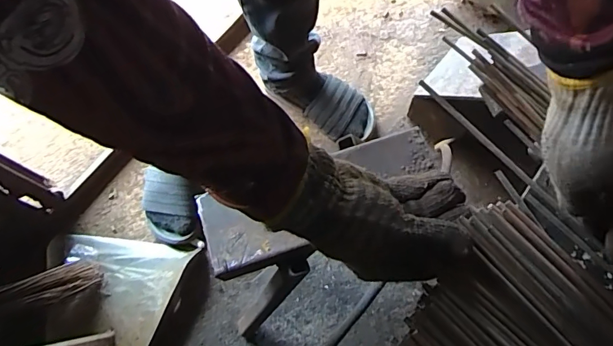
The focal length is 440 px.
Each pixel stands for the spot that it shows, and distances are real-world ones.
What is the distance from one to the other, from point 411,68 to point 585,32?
0.663 metres

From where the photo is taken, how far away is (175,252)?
0.779 m

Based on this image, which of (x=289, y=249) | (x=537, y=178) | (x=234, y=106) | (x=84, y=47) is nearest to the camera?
(x=84, y=47)

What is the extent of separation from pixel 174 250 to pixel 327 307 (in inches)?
11.21

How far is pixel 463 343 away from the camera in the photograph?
335mm

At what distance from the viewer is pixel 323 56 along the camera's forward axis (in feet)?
3.024

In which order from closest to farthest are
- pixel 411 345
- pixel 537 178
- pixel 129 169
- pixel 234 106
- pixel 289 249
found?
pixel 234 106
pixel 411 345
pixel 537 178
pixel 289 249
pixel 129 169

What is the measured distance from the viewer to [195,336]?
0.744m

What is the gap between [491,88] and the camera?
40.4 centimetres

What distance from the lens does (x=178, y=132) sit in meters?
0.265

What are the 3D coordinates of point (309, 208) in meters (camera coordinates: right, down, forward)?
(0.002, 0.026, 0.329)

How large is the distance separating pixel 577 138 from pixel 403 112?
0.597m

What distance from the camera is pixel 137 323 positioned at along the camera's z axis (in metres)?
0.749

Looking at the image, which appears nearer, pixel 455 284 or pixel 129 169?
pixel 455 284

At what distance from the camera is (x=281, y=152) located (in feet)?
1.015

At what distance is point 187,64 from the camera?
264mm

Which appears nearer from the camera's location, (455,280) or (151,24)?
(151,24)

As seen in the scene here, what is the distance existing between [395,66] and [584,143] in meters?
0.649

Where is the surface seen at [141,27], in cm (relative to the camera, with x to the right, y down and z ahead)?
(-9.1, -8.0, 24.6)

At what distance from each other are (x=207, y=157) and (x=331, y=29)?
72.5 cm

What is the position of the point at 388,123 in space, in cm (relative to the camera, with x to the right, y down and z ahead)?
(16.1, -9.7, 86.8)

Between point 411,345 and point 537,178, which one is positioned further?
point 537,178

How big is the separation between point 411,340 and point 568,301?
129 millimetres
